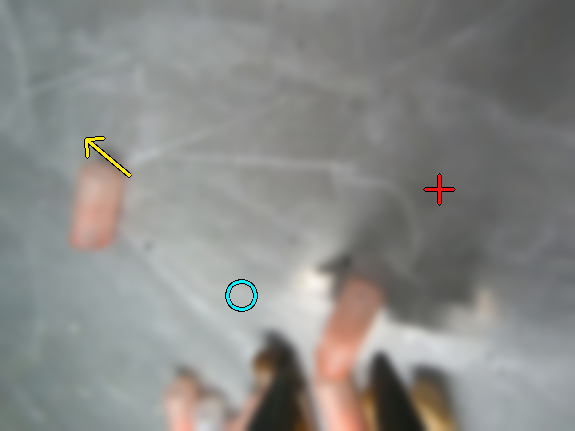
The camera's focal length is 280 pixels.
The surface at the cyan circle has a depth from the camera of 13cm.
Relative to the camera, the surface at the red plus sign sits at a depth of 9cm.
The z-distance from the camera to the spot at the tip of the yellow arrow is 14cm.
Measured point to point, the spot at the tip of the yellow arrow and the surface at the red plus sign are 15cm apart.
